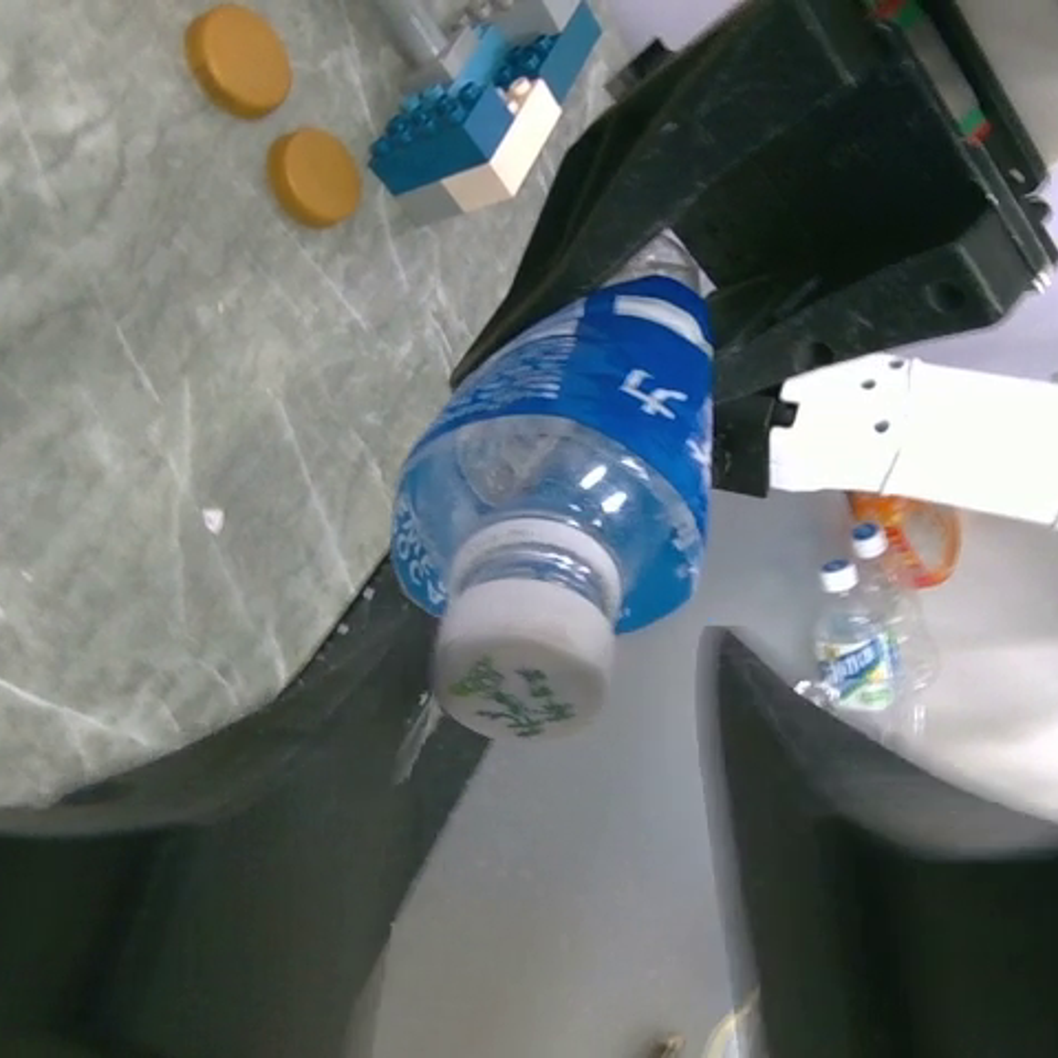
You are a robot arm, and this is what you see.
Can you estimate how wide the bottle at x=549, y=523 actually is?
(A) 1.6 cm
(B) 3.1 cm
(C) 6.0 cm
C
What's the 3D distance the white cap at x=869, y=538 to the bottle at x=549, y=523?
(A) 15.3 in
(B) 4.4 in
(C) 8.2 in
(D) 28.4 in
D
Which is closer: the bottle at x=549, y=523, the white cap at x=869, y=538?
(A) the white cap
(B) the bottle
B
